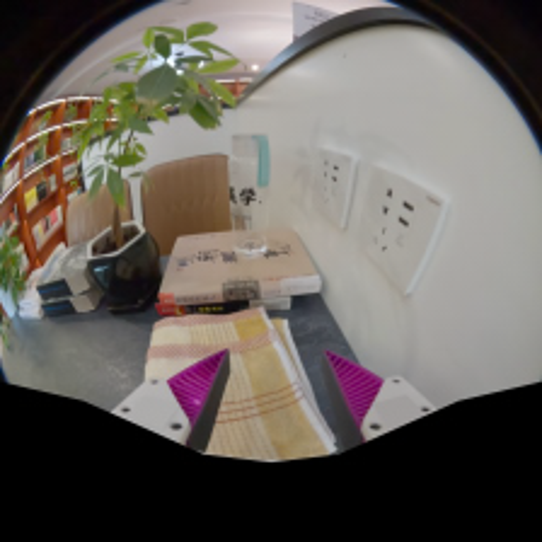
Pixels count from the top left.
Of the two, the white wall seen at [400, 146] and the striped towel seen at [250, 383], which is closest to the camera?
Of the white wall seen at [400, 146] and the striped towel seen at [250, 383], nearest the camera position is the white wall.
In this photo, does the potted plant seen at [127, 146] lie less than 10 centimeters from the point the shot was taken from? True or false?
false
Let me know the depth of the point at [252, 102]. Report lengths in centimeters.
The point at [252, 102] has a depth from the camera of 57.9 centimeters.
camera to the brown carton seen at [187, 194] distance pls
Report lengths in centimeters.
The camera is separated from the brown carton seen at [187, 194] by 76.3 centimeters.
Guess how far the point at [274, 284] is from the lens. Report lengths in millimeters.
The estimated depth of the point at [274, 284] from the camera is 294 millimeters.
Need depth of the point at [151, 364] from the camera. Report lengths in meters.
The distance between the lens and the point at [151, 364] is 0.195 meters.
